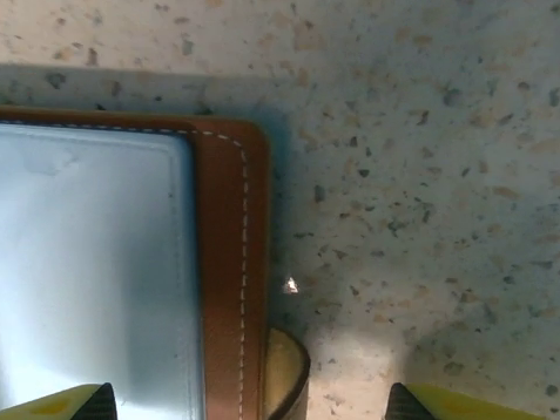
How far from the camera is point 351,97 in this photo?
3.16 inches

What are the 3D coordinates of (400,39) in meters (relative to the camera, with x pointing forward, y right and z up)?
(0.076, 0.019, 0.027)

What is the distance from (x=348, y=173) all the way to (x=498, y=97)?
1.03 inches

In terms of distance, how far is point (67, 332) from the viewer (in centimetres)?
9.6

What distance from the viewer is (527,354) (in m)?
0.089

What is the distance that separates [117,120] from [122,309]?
3.7 centimetres

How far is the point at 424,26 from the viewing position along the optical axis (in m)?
0.075

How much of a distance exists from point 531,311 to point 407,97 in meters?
0.045

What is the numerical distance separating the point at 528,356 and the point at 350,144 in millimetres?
53

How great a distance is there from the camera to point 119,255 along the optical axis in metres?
0.086

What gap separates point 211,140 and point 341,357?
54 mm

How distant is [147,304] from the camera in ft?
0.289

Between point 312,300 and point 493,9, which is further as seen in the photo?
point 312,300

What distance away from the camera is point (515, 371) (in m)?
0.090

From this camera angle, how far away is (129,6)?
0.271 ft

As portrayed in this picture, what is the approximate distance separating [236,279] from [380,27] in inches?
1.91

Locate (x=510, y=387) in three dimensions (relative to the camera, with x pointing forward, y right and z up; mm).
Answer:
(91, 45, -35)

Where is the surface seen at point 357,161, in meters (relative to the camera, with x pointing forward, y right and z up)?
(0.083, 0.014, 0.009)

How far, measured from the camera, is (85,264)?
89 mm
